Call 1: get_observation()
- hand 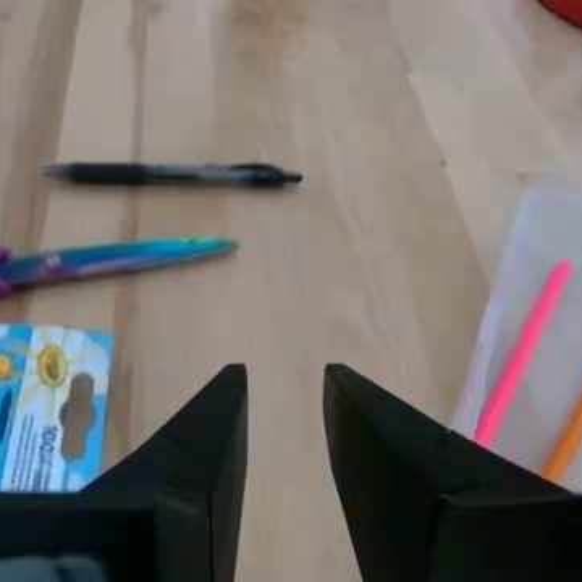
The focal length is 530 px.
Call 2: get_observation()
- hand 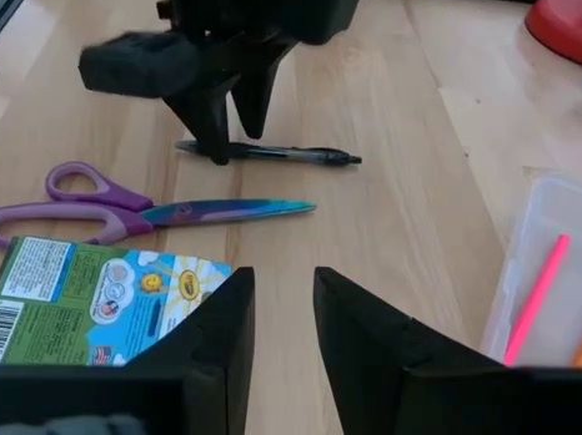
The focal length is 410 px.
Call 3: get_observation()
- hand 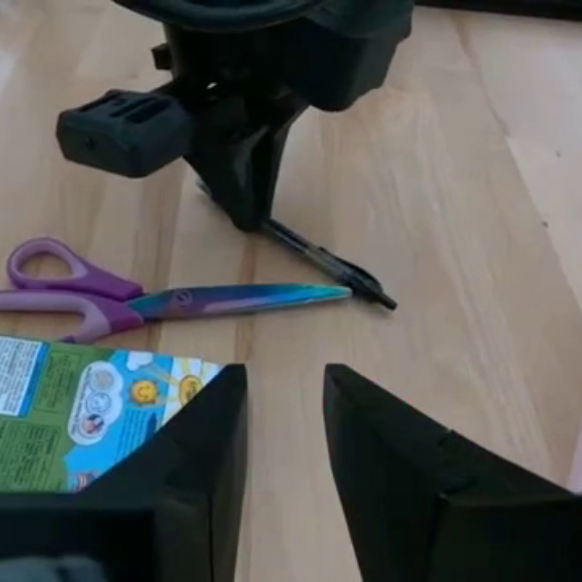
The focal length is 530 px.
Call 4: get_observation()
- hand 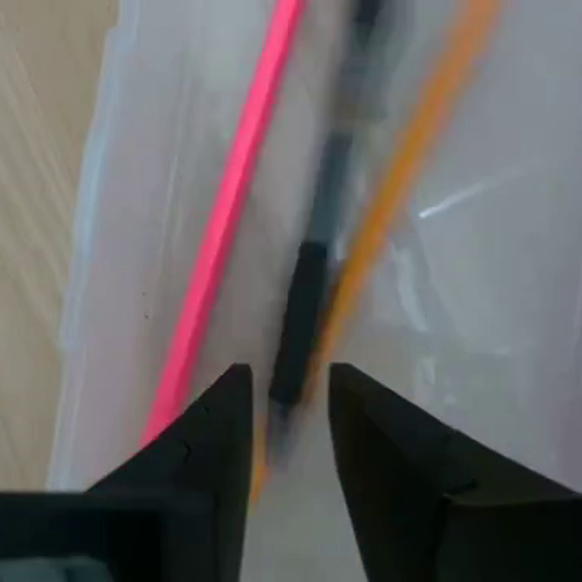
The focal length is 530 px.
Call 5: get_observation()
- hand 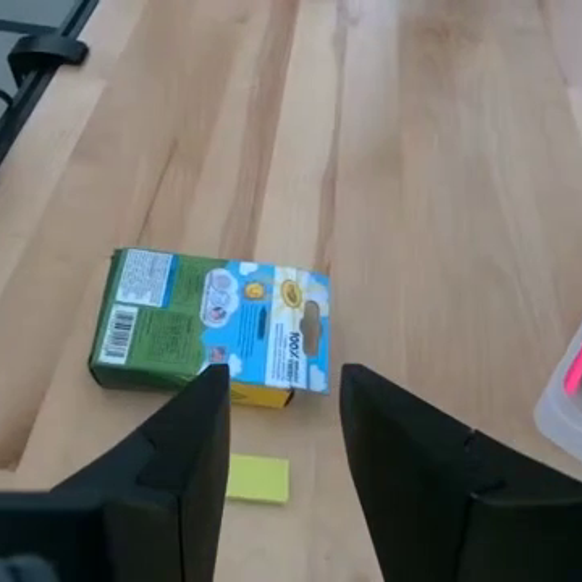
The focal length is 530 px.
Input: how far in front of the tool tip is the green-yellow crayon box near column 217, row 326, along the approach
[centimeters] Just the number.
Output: 14.7
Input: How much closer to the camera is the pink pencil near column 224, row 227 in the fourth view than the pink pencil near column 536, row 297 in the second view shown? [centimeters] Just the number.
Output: 11.2
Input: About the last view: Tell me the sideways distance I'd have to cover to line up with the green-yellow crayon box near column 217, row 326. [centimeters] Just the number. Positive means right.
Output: -1.9
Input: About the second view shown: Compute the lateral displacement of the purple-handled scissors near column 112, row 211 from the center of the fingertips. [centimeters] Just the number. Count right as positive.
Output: -9.3
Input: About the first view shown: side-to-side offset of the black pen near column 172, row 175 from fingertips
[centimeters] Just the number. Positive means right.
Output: -4.5
